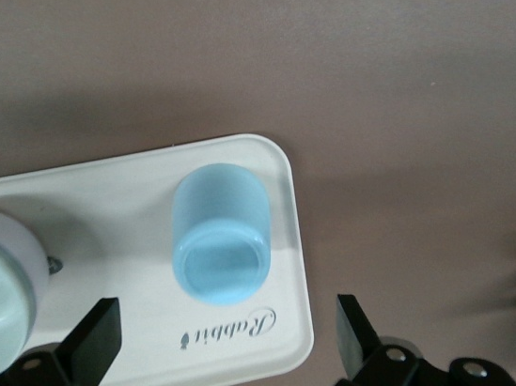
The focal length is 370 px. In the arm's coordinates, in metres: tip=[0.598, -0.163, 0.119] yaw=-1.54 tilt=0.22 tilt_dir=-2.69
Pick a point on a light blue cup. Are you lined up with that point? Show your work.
Light blue cup: at (222, 212)
Where the gripper would land: (227, 259)
Offset right in the image ≈ -0.001 m
Offset up in the image ≈ 0.022 m
Image right, in the arm's axes = (cos(yaw), sin(yaw)) = (cos(-1.54), sin(-1.54)) = (0.031, -1.000)
Image up, in the arm's axes = (-sin(yaw), cos(yaw)) = (1.000, 0.031)
Move = offset right × image right + offset up × image up = -0.001 × (0.031, -1.000) + 0.022 × (1.000, 0.031) = (0.022, 0.002) m
Goal = tip + move = (0.598, -0.163) + (0.022, 0.002) = (0.620, -0.161) m
Distance to move = √(0.022² + 0.002²) = 0.022 m
Lined up (within 0.02 m)? 0.022 ≥ 0.02, so no
